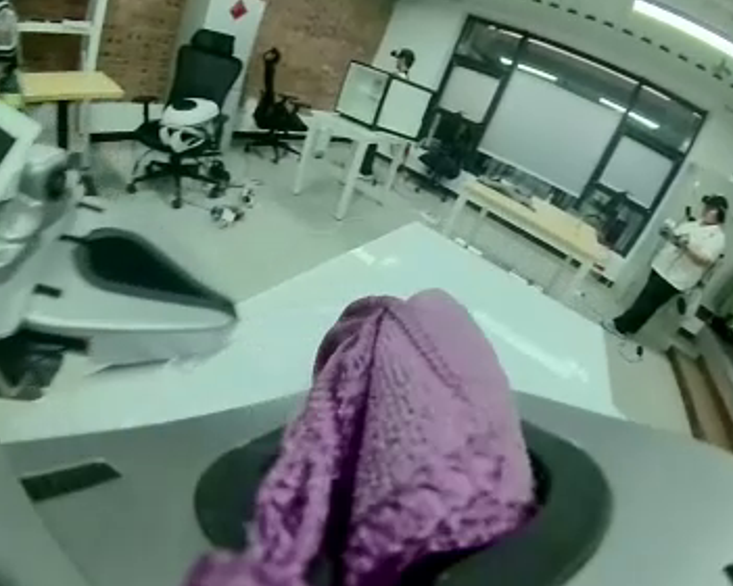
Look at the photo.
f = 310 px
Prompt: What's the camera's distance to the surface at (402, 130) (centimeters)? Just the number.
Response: 227.8

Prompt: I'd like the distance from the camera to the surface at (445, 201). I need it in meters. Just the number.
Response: 3.907

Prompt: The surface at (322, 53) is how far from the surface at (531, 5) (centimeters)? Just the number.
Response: 284.9

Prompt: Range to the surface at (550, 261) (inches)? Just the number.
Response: 140.1

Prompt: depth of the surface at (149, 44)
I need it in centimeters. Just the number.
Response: 202.2

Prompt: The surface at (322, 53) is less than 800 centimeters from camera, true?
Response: Yes.

